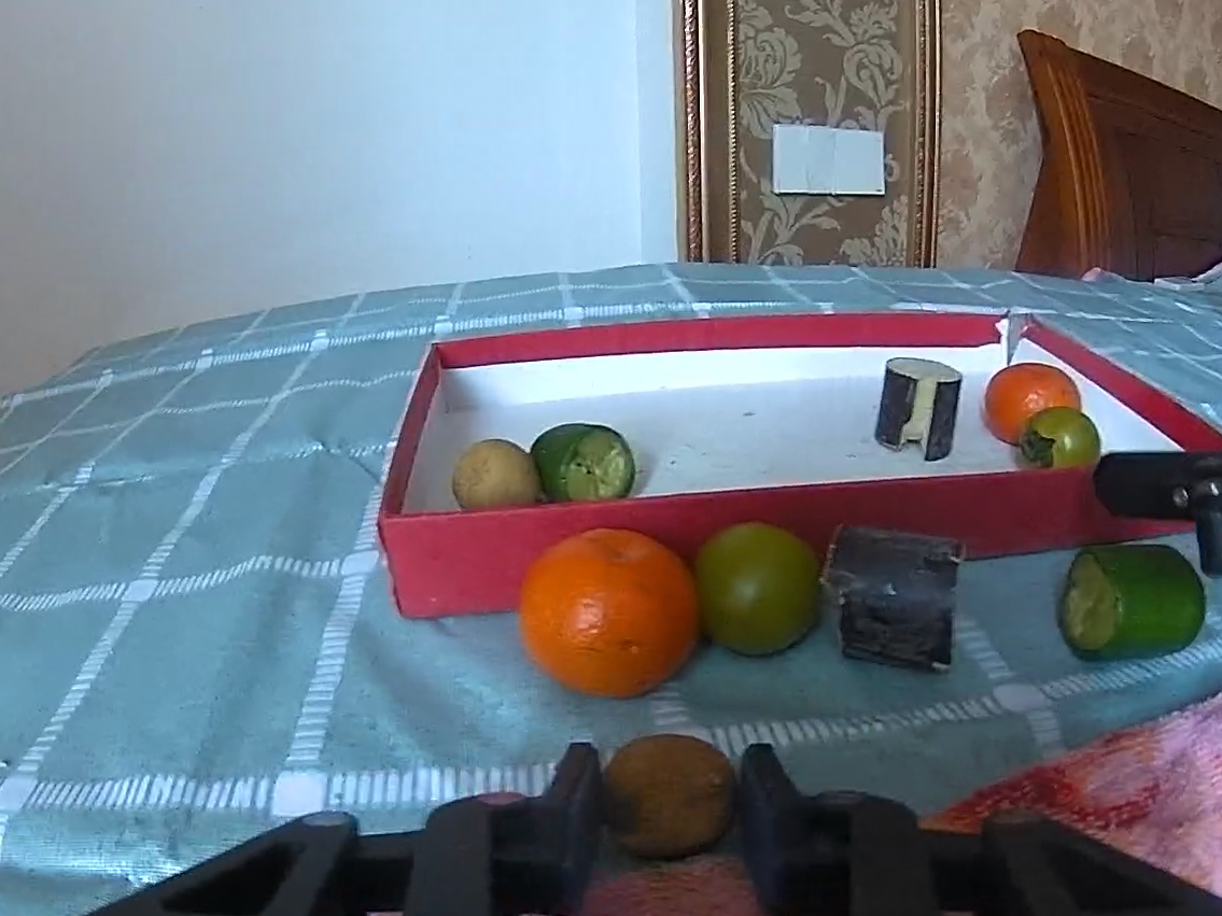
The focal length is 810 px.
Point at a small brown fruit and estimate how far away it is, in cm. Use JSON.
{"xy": [670, 795], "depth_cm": 13.9}
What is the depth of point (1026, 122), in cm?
106.7
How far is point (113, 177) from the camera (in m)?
0.630
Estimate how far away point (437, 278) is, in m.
0.856
